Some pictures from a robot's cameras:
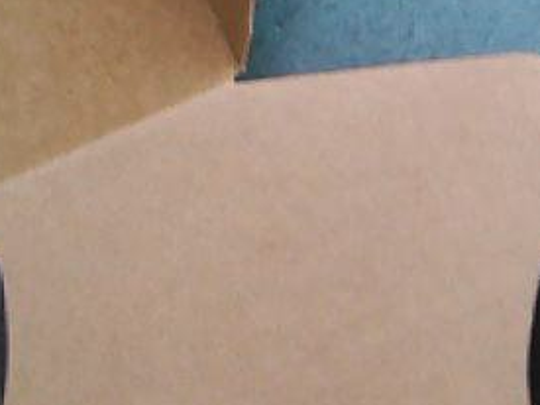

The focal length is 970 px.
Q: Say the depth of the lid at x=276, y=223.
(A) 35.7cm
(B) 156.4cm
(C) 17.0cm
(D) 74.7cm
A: (A) 35.7cm
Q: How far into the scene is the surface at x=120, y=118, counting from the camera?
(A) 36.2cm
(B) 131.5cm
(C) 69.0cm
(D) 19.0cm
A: (A) 36.2cm
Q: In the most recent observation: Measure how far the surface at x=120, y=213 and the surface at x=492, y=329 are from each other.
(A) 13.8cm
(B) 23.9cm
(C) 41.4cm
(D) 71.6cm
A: (A) 13.8cm
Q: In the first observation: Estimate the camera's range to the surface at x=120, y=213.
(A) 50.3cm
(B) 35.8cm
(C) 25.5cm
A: (B) 35.8cm
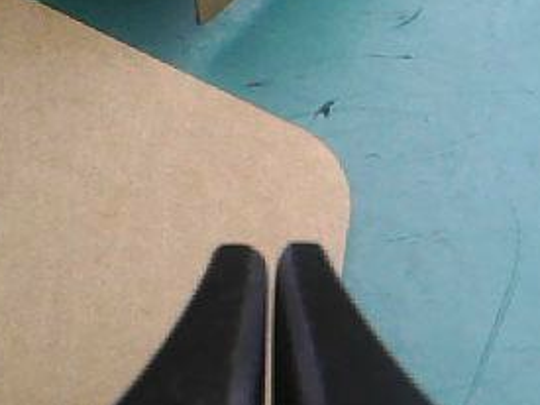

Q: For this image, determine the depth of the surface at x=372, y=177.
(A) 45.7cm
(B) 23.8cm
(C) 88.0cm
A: (B) 23.8cm
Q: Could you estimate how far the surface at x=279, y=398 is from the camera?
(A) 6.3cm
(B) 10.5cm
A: (B) 10.5cm
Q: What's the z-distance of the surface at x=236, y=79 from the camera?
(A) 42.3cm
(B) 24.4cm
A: (B) 24.4cm
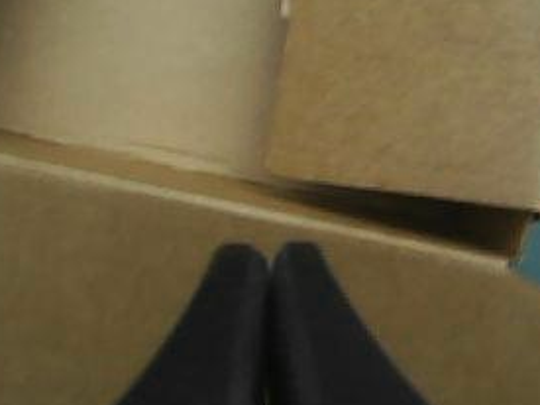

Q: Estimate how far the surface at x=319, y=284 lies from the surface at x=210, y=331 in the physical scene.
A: 1.6cm.
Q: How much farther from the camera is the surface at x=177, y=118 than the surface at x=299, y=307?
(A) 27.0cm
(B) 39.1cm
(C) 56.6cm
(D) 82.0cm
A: (A) 27.0cm
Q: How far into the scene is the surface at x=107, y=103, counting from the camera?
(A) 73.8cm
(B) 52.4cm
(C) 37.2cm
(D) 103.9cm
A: (C) 37.2cm
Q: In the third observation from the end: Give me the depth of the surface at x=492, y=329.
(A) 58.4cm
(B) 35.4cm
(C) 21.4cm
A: (B) 35.4cm
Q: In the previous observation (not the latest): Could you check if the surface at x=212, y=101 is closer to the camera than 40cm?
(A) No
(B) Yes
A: (B) Yes
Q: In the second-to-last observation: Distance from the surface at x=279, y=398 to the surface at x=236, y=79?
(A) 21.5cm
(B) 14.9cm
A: (B) 14.9cm
